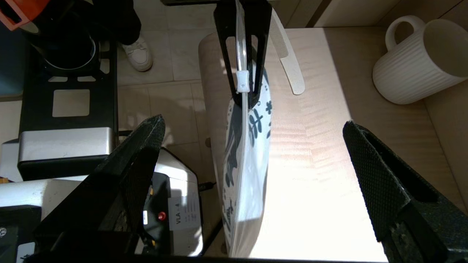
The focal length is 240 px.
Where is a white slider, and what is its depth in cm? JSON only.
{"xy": [242, 81], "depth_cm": 13.5}
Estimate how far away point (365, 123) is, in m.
0.370
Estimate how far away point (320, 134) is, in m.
0.351
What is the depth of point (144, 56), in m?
1.134
